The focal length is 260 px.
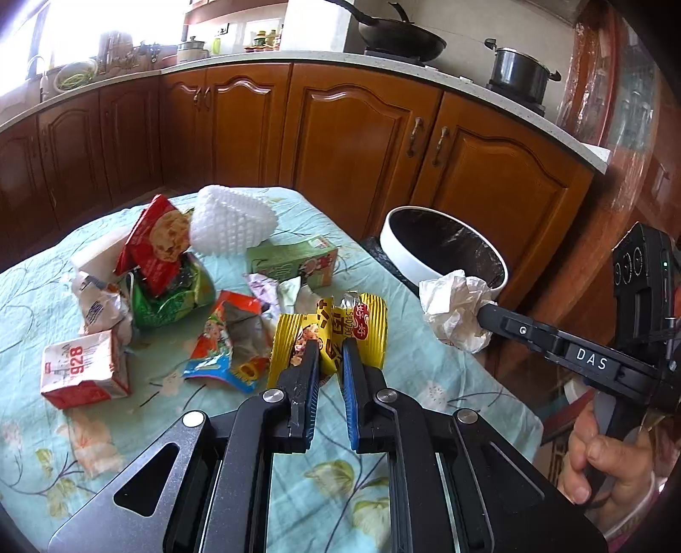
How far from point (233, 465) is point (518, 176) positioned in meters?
0.718

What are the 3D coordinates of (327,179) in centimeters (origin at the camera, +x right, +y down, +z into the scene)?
(0.1, -30.8, 77.0)

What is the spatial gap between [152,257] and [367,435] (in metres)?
0.212

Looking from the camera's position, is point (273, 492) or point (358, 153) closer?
point (273, 492)

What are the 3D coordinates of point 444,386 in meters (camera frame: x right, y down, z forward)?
(0.103, 0.093, 0.201)

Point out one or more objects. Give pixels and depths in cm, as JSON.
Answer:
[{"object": "yellow crinkled snack wrapper", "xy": [336, 327], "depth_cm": 12.0}]

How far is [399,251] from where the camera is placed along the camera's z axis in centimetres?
30.3

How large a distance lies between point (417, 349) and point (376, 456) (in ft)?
0.361

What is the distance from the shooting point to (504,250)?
0.600 metres

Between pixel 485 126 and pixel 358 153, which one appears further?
pixel 358 153

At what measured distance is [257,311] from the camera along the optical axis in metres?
0.188

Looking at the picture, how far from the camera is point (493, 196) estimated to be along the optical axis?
54.6cm

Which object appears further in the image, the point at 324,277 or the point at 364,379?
the point at 324,277

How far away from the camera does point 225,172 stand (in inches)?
38.21

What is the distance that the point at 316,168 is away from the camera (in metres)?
0.768

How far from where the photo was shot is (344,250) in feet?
1.052

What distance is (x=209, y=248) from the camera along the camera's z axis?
0.201 meters

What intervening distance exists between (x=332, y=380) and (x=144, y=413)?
0.151m
